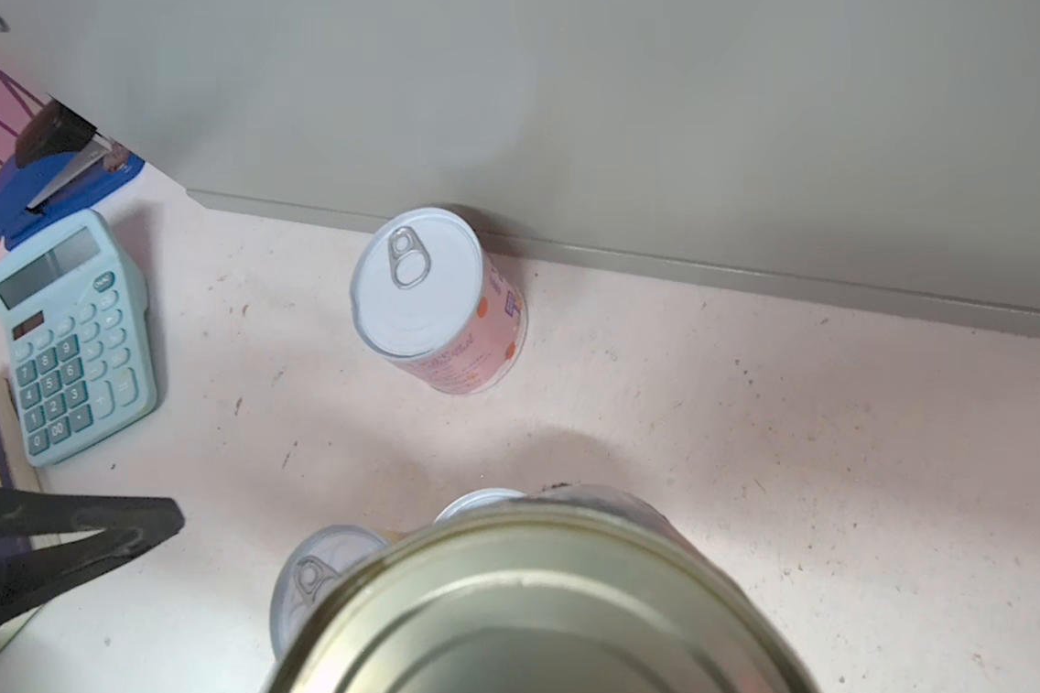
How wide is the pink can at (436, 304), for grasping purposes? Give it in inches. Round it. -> 4 in
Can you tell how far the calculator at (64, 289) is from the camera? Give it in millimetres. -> 450 mm
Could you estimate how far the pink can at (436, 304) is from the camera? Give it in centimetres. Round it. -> 30 cm
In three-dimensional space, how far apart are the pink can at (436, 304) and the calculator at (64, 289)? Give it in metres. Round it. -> 0.33 m
